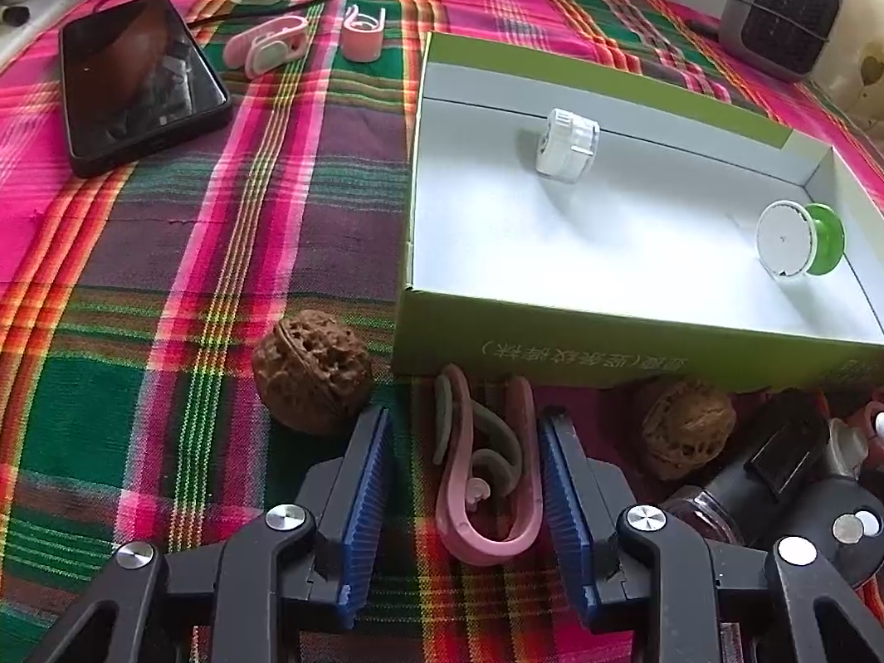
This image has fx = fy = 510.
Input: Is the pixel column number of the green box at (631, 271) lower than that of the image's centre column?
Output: no
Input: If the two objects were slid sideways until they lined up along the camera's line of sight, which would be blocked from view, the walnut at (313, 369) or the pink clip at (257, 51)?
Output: the pink clip
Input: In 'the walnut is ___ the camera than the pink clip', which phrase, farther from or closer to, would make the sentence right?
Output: closer to
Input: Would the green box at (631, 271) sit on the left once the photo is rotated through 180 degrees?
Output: yes
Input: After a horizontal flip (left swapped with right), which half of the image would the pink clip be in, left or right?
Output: right
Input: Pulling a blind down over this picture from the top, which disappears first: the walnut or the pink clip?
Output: the pink clip
